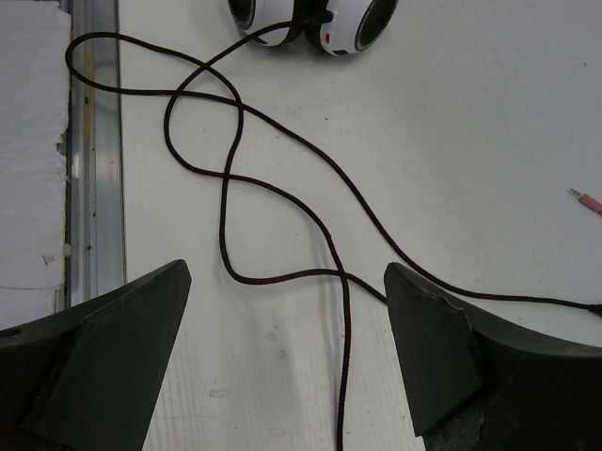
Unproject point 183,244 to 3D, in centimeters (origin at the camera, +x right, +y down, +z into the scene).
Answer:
(-9.2, 1.1, 28.9)

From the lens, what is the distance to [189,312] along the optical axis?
27.1cm

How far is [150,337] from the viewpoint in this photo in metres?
0.112

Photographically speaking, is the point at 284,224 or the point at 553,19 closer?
the point at 284,224

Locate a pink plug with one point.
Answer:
[588, 200]

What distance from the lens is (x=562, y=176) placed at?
375mm

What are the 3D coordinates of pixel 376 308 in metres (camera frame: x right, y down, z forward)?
(0.060, 0.062, 0.294)

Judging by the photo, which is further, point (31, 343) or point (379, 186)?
point (379, 186)

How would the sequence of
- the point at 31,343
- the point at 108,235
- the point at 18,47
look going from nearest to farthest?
the point at 31,343 → the point at 108,235 → the point at 18,47

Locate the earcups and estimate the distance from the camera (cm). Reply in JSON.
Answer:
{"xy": [343, 27], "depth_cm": 33.3}

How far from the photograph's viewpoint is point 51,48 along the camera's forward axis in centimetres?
33.5

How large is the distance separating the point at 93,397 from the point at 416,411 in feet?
0.293

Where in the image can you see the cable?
(347, 312)

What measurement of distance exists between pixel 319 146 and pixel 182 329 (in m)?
0.197

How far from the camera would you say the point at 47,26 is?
34.3 centimetres

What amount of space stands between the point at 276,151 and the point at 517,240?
23.7 cm

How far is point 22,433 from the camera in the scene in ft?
0.217

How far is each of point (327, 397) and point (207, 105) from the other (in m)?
0.270

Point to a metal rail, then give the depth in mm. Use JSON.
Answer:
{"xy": [94, 188], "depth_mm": 295}

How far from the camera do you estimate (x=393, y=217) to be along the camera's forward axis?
32.7 cm

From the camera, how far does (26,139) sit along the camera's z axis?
0.980ft
